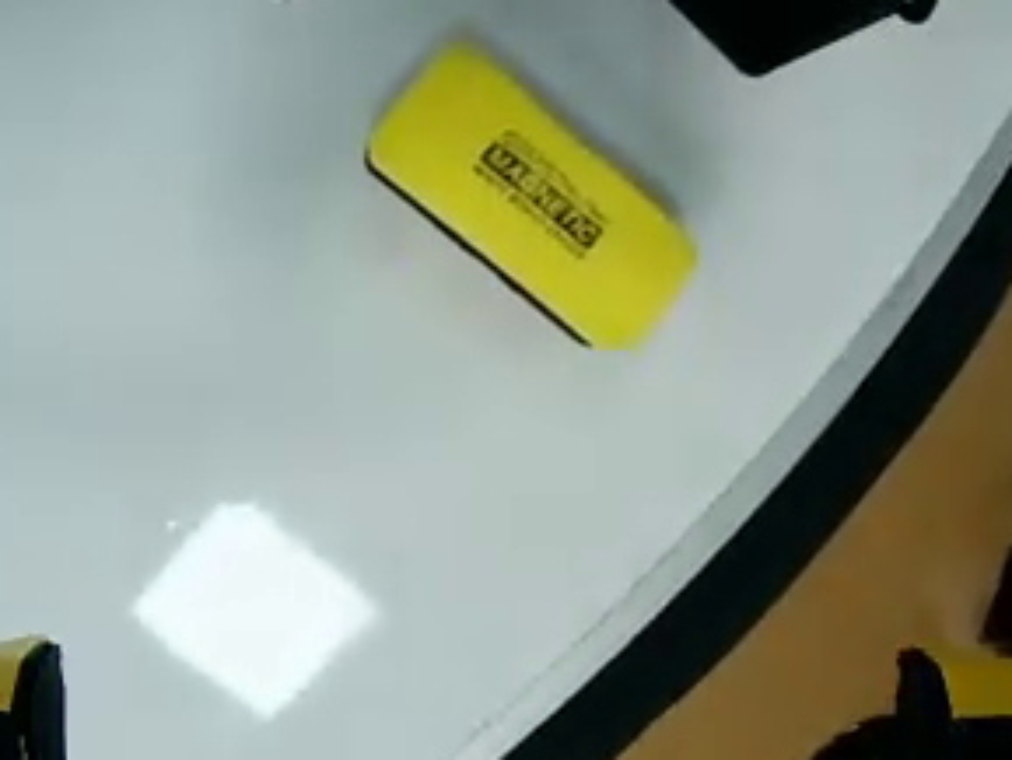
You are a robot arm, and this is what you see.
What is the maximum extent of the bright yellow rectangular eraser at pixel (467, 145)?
4.3 inches
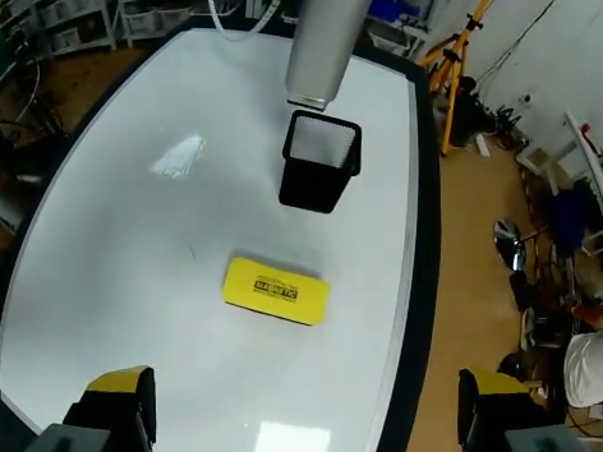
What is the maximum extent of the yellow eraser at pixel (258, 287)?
4.3 inches
